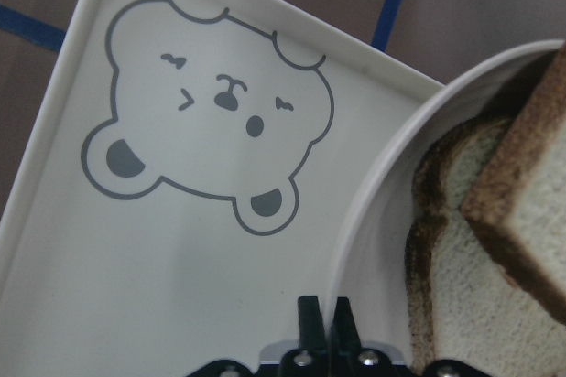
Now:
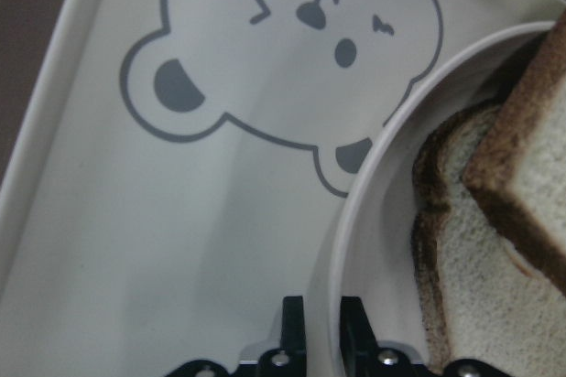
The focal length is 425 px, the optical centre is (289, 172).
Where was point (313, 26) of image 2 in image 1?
[228, 109]
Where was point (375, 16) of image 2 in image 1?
[277, 97]
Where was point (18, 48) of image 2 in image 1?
[7, 139]
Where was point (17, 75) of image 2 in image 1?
[6, 158]
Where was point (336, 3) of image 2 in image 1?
[246, 90]
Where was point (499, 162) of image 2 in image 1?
moved
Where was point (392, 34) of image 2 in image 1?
[292, 110]
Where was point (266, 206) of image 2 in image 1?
[196, 244]
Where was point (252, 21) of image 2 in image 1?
[180, 108]
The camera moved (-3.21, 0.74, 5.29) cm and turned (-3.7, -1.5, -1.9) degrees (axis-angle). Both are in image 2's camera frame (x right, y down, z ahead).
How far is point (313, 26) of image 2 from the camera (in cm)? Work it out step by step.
Match in image 1: (228, 109)
Lens distortion: small
Corrected for the turn = (228, 109) rotated by (3.7, 1.5, 1.9) degrees = (241, 79)
Shift in x = 241 − 313 = -72 px
Pixels from centre = 241 − 289 = -48 px
Depth = (focal length × move right − pixels from centre × move ahead) / shift = (425 × (-3.21) − (-48) × 5.29) / (-72) = (-1364.25 − (-253.92)) / (-72) = -1110.33 / (-72) = 15.4 cm
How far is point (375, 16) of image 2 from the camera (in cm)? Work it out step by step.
Match in image 1: (277, 97)
Lens distortion: small
Corrected for the turn = (277, 97) rotated by (3.7, 1.5, 1.9) degrees = (291, 68)
Shift in x = 291 − 375 = -84 px
Pixels from centre = 291 − 289 = 2 px
Depth = (focal length × move right − pixels from centre × move ahead) / shift = (425 × (-3.21) − 2 × 5.29) / (-84) = (-1364.25 − 10.58) / (-84) = -1374.83 / (-84) = 16.4 cm
